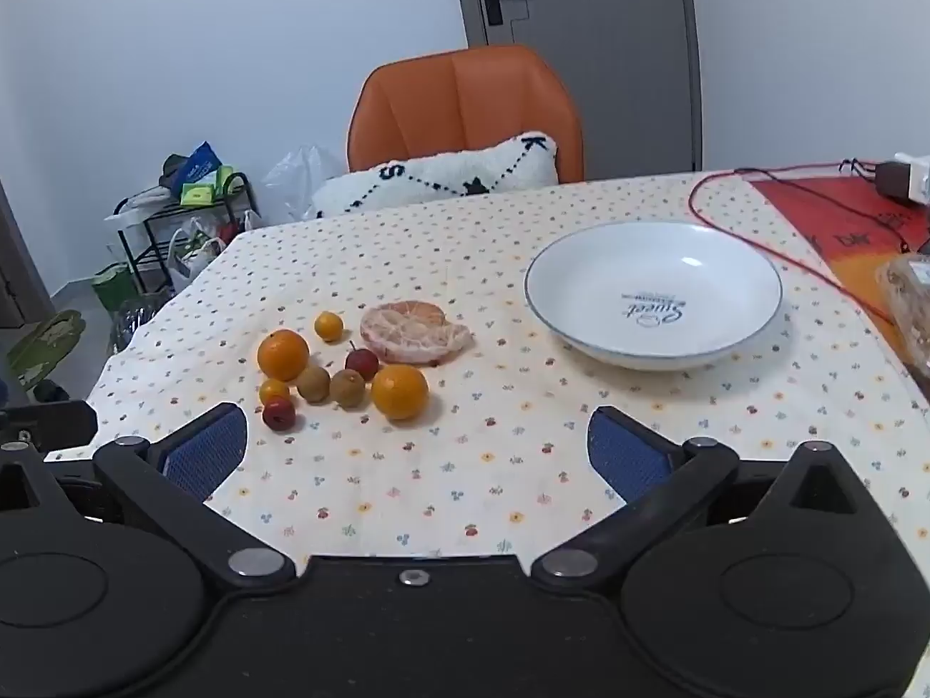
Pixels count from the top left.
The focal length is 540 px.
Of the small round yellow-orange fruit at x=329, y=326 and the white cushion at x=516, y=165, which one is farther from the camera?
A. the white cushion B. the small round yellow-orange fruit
A
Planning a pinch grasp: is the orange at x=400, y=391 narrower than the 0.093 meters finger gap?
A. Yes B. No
A
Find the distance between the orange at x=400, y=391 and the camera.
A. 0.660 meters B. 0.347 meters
B
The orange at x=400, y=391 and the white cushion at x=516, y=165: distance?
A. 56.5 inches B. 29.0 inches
B
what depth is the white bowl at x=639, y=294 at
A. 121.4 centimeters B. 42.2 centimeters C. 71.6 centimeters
B
